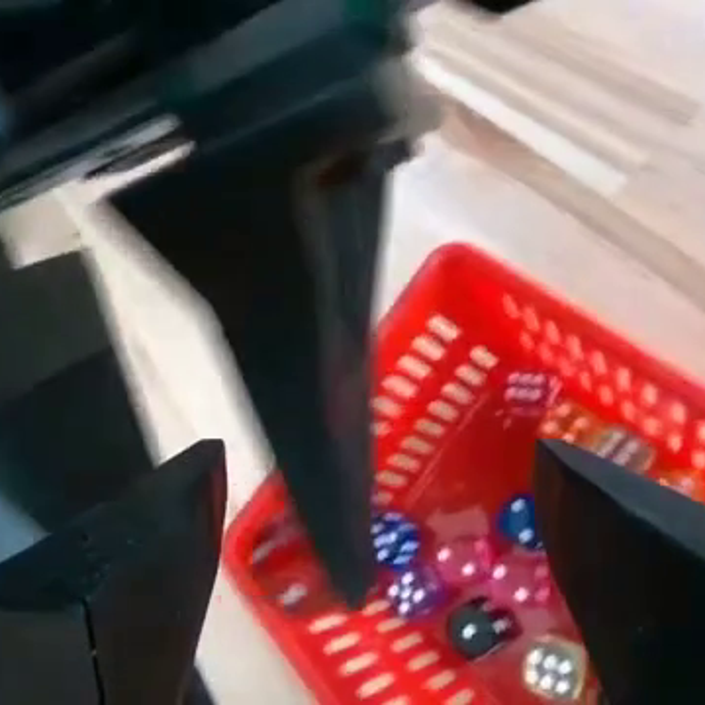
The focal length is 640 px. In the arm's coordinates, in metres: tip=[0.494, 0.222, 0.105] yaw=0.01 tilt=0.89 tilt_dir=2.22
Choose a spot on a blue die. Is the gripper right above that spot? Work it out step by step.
Blue die: at (517, 517)
Going straight down, the gripper lands at: (389, 460)
Gap right in the picture: about -0.012 m, after correcting for the viewing angle (in raw pixels, the point is right of the landing spot)
Gap up in the picture: about -0.005 m
Picture right, in the arm's axes = (cos(yaw), sin(yaw)) = (cos(0.01), sin(0.01)) = (1.000, 0.010)
Picture up, in the arm's axes = (-sin(yaw), cos(yaw)) = (-0.010, 1.000)
Move = gap right * picture right + gap up * picture up = -0.012 * (1.000, 0.010) + (-0.005) * (-0.010, 1.000) = (-0.012, -0.005) m
Target = tip + move = (0.494, 0.222) + (-0.012, -0.005) = (0.482, 0.217) m
Distance to move = sqrt((-0.012)^2 + (-0.005)^2) = 0.013 m
Lined up (within 0.02 m)? 0.013 < 0.02, so yes
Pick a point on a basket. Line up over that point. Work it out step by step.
Basket: at (474, 329)
Going straight down, the gripper lands at: (389, 460)
Gap right in the picture: about -0.015 m, after correcting for the viewing angle (in raw pixels, the point is right of the landing spot)
Gap up in the picture: about 0.049 m
Picture right, in the arm's axes = (cos(yaw), sin(yaw)) = (cos(0.01), sin(0.01)) = (1.000, 0.010)
Picture up, in the arm's axes = (-sin(yaw), cos(yaw)) = (-0.010, 1.000)
Move = gap right * picture right + gap up * picture up = -0.015 * (1.000, 0.010) + 0.049 * (-0.010, 1.000) = (-0.015, 0.049) m
Target = tip + move = (0.494, 0.222) + (-0.015, 0.049) = (0.479, 0.271) m
Distance to move = sqrt((-0.015)^2 + 0.049^2) = 0.051 m
Already lined up (within 0.02 m)? 0.051 >= 0.02, so no
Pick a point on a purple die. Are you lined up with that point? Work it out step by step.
Purple die: at (414, 594)
Going straight down, the gripper lands at: (389, 460)
Gap right in the picture: about -0.046 m, after correcting for the viewing angle (in raw pixels, the point is right of the landing spot)
Gap up in the picture: about -0.027 m
Picture right, in the arm's axes = (cos(yaw), sin(yaw)) = (cos(0.01), sin(0.01)) = (1.000, 0.010)
Picture up, in the arm's axes = (-sin(yaw), cos(yaw)) = (-0.010, 1.000)
Move = gap right * picture right + gap up * picture up = -0.046 * (1.000, 0.010) + (-0.027) * (-0.010, 1.000) = (-0.046, -0.027) m
Target = tip + move = (0.494, 0.222) + (-0.046, -0.027) = (0.448, 0.195) m
Distance to move = sqrt((-0.046)^2 + (-0.027)^2) = 0.053 m
Lined up (within 0.02 m)? 0.053 >= 0.02, so no
